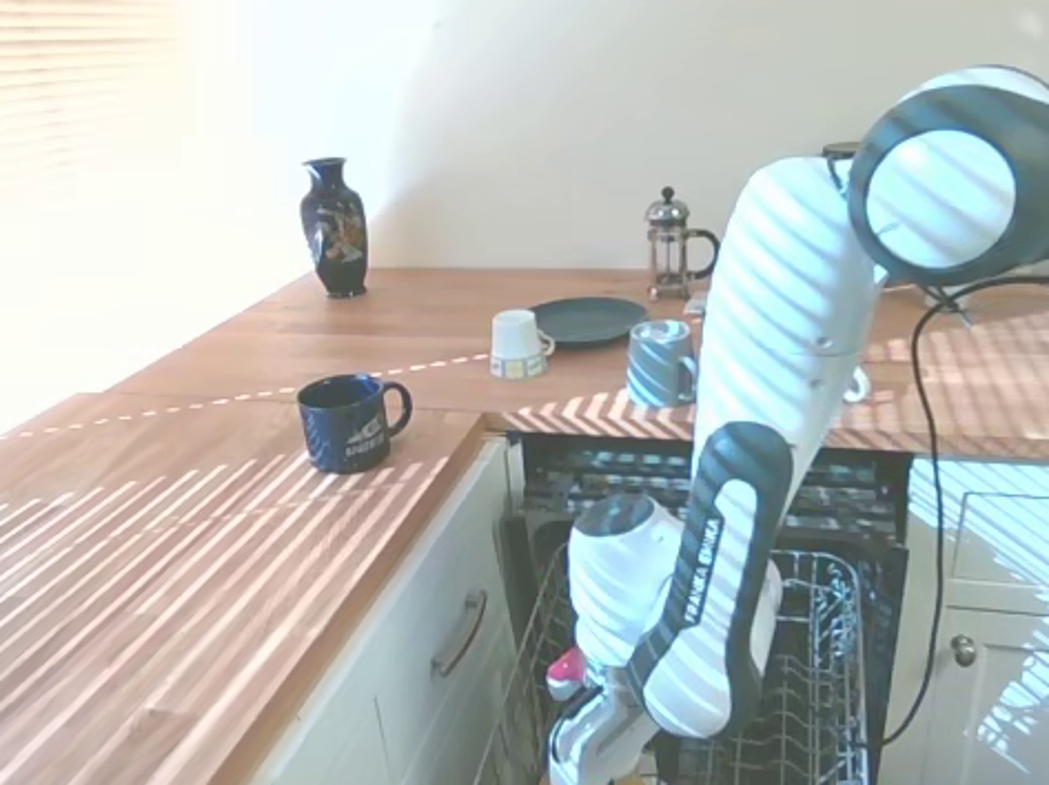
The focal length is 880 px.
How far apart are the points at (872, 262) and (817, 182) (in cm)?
6.3
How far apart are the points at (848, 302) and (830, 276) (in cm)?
2.4
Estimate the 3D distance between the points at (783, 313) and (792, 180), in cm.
8.5
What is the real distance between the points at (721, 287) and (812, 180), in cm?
9.3
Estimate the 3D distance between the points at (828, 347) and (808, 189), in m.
0.104
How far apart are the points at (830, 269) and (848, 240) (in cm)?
2.1
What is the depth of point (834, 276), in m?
0.559
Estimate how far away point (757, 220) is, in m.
0.573
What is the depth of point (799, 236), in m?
0.555
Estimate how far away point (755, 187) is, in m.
0.583
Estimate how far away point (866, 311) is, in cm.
58.2
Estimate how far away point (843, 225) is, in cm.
54.9
